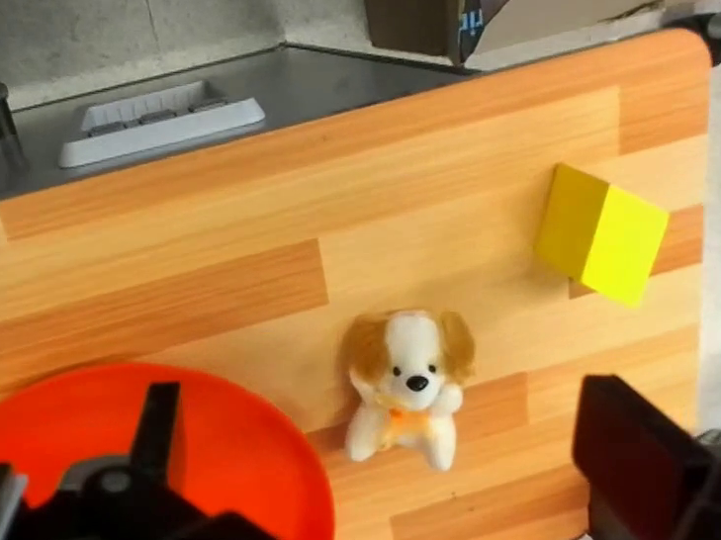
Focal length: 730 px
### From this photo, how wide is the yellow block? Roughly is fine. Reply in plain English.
roughly 5 cm

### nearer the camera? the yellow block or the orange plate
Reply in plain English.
The yellow block, by the look of it.

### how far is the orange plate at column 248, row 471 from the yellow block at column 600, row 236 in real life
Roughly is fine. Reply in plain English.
Best guess: 17 cm.

